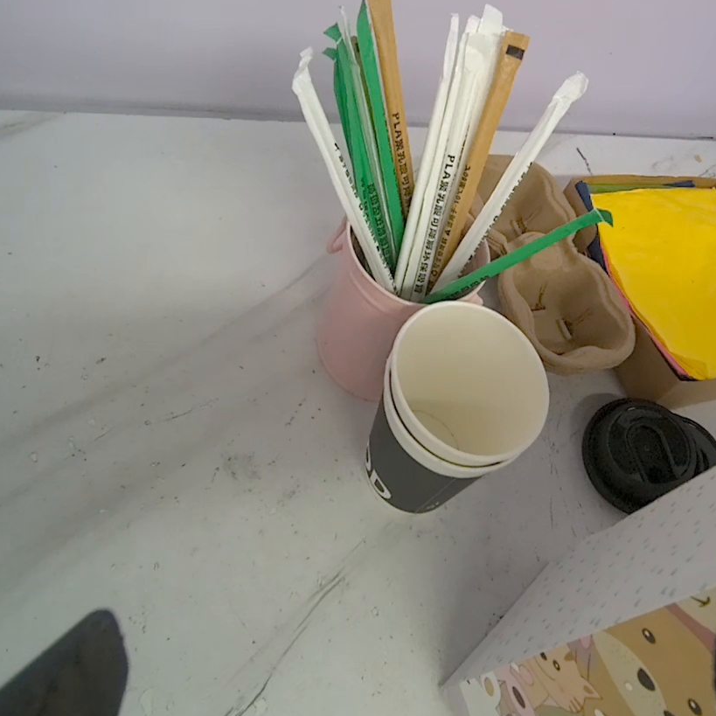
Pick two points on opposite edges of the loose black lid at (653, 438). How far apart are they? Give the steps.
True span ≈ 9.3 cm
Endpoints: (588, 476), (689, 418)
Span in the image = √((689 - 588)² + (476 - 418)²) = 116 px
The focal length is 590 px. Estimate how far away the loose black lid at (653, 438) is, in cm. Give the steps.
Distance = focal length · true span / span in the image = 590 · 9.3 / 116 = 47.3 cm
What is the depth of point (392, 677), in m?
0.336
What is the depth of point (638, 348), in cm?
48.5
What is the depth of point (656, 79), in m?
0.719
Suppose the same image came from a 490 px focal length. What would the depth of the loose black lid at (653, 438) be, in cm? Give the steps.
Distance = focal length · true span / span in the image = 490 · 9.3 / 116 = 39.3 cm
